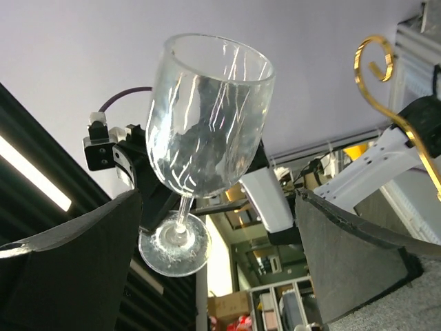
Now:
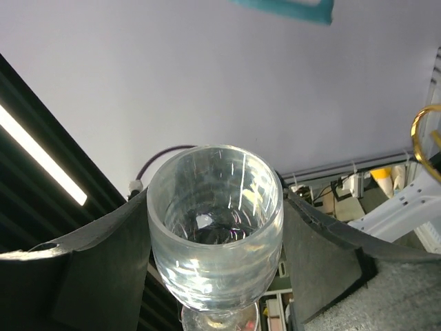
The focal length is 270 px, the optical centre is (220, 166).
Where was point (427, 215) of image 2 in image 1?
[391, 172]
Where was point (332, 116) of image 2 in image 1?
[304, 96]
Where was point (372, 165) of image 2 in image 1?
[346, 142]
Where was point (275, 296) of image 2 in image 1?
[268, 290]
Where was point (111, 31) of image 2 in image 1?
[79, 18]
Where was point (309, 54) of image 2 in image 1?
[276, 34]
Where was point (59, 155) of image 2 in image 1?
[39, 161]
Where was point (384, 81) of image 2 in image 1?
[351, 58]
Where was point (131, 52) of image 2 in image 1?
[101, 38]
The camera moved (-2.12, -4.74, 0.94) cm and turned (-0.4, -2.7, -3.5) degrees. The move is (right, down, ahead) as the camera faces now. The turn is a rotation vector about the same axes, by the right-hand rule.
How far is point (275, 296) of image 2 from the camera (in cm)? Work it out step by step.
Match in image 1: (268, 290)
Lens distortion: small
With the camera's turn undone = (268, 290) rotated by (0.4, 2.7, 3.5) degrees = (273, 292)
Parallax in y = 292 - 296 = -4 px, too small to triangulate
Depth ≈ 362.3 cm
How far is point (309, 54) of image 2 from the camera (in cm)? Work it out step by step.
Match in image 1: (276, 34)
Lens distortion: small
With the camera's turn undone = (276, 34) rotated by (0.4, 2.7, 3.5) degrees = (298, 34)
Parallax in y = 34 - 54 = -20 px
Pixels from centre = 34 - 166 = -132 px
Depth = (focal length · move down - pixels from centre · move ahead) / parallax = (270 · (-4.74) - (-132) · 0.94) / (-20) = (-1279.8 - (-124.08)) / (-20) = -1155.72 / (-20) = 57.8 cm
